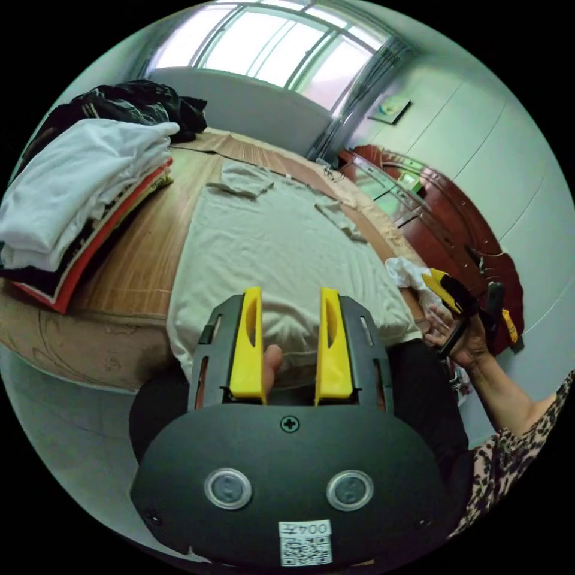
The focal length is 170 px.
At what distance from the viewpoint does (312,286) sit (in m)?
0.347

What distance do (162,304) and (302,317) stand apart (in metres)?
0.216

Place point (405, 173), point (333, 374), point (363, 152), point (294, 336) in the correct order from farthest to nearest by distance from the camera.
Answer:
point (363, 152), point (405, 173), point (294, 336), point (333, 374)

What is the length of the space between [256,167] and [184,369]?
0.804 m

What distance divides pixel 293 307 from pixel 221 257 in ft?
0.508

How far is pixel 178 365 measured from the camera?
0.623 ft

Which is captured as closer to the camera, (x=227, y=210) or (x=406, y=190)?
(x=227, y=210)

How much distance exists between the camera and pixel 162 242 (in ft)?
0.776

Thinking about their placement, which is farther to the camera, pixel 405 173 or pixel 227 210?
pixel 405 173

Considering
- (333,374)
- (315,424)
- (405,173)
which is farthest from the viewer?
(405,173)

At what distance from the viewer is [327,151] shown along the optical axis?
1.893 meters

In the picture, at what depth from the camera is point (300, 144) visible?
1.815 m

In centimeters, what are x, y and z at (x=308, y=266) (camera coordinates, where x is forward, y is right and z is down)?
(38.2, 4.3, -5.9)

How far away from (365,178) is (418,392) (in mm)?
1768

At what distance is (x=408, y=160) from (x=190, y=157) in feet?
5.940

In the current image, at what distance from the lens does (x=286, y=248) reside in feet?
1.268

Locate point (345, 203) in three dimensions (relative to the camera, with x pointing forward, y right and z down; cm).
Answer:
(99.9, 37.6, -59.5)

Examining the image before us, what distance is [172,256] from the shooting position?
0.231 metres

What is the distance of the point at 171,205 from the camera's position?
29.5cm

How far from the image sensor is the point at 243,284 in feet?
0.893

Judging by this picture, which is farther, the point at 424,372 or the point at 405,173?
the point at 405,173

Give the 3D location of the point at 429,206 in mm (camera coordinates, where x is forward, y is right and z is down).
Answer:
(895, 1035, -635)

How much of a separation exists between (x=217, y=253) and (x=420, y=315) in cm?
73.0
